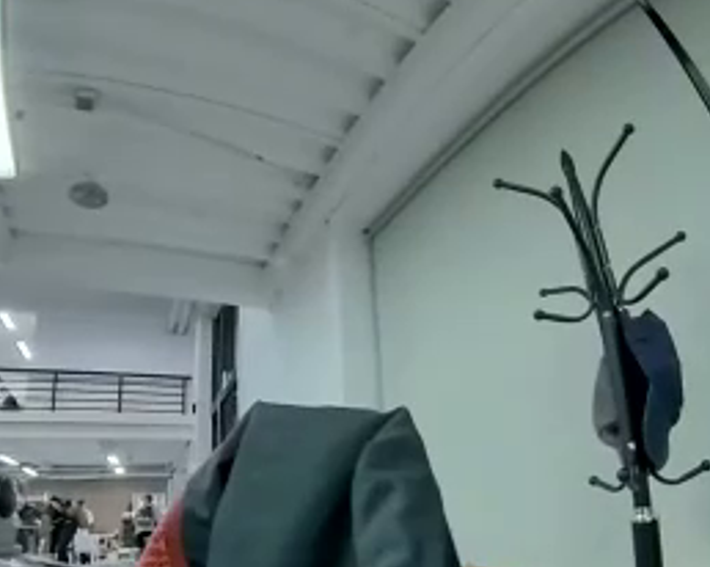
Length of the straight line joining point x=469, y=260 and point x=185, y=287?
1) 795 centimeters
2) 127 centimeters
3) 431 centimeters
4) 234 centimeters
4
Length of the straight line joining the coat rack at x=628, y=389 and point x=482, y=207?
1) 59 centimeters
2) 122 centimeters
2
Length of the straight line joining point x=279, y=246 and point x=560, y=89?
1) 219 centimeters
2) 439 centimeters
1
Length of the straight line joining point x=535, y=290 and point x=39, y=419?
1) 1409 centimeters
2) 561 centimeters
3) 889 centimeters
3
